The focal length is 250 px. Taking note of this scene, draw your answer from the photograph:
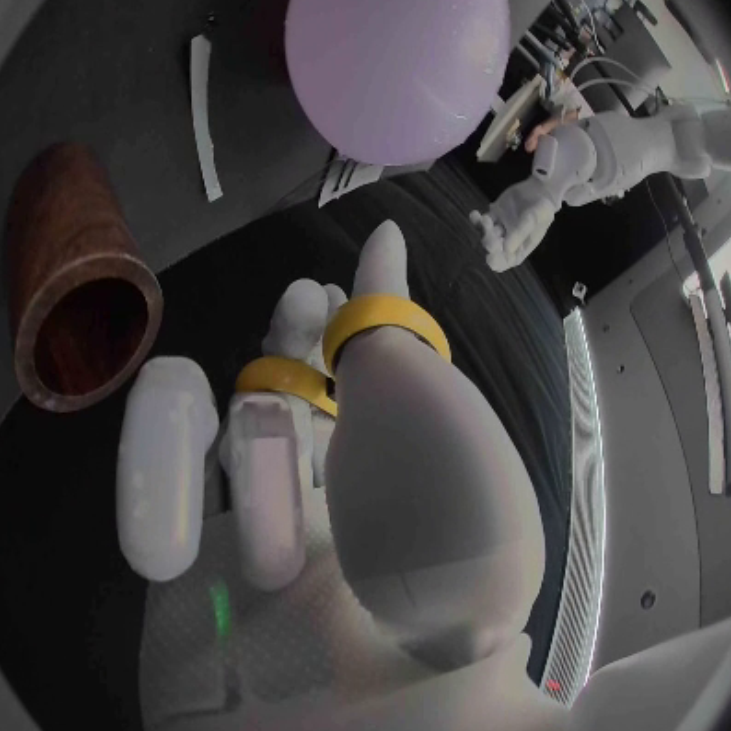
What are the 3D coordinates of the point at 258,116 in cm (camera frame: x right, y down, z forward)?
(-9.6, -18.6, 17.3)

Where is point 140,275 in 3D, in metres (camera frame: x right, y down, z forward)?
(-0.100, -0.033, 0.080)

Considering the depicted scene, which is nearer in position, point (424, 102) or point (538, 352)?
point (424, 102)

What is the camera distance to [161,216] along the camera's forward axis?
155 millimetres

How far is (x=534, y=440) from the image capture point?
106.4cm

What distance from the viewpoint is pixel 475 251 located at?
1344 millimetres

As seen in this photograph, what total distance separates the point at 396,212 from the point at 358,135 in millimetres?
999

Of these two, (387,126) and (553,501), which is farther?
(553,501)

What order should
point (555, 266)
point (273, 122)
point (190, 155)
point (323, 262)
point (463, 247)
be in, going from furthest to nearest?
1. point (555, 266)
2. point (463, 247)
3. point (323, 262)
4. point (273, 122)
5. point (190, 155)

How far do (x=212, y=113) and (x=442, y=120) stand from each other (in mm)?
173

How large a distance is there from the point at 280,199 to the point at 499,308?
1.299 metres

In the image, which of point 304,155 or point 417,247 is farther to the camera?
point 417,247

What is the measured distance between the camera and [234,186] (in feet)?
0.691

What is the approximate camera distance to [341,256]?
76.8 centimetres

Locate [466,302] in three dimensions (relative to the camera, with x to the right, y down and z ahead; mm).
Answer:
(463, -228, 1072)

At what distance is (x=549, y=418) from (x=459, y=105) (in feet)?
5.156

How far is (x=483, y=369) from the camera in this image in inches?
38.43

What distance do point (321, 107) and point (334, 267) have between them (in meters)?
0.619

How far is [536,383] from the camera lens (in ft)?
4.106

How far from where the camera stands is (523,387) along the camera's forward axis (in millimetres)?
1143

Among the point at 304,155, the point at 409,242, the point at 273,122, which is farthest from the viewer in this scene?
the point at 409,242

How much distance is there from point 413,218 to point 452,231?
311mm

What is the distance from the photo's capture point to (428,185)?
135.0 centimetres
